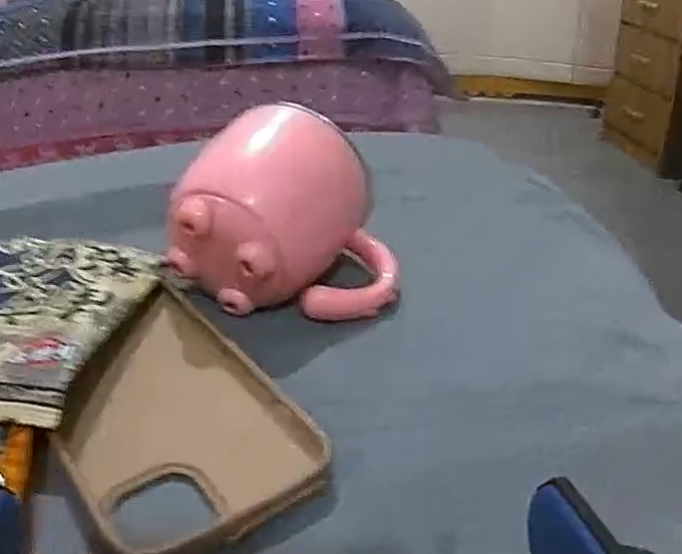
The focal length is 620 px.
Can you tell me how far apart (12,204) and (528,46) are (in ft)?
8.66

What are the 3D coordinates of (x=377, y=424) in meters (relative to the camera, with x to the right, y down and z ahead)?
(0.013, 0.050, 0.209)

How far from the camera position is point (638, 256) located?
4.663 ft

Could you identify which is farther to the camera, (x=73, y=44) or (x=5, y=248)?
(x=73, y=44)

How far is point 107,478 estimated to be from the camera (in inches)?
7.06

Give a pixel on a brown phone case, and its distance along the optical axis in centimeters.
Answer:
(191, 438), 19.7 centimeters

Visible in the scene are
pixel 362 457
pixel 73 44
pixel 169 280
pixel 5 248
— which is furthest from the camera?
pixel 73 44

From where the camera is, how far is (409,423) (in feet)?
0.69

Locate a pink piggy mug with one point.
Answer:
(271, 216)

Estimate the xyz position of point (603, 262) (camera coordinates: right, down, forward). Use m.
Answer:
(0.141, -0.009, 0.312)

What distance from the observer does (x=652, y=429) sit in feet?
0.68

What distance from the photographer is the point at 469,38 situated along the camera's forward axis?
2.49 meters

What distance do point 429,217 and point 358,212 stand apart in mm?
76

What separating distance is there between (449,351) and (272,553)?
11.4cm

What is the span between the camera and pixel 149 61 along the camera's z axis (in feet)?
3.37

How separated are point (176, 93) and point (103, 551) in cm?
101.9

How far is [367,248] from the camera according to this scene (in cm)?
28.3

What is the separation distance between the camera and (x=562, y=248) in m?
0.32

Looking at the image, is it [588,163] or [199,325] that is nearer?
[199,325]
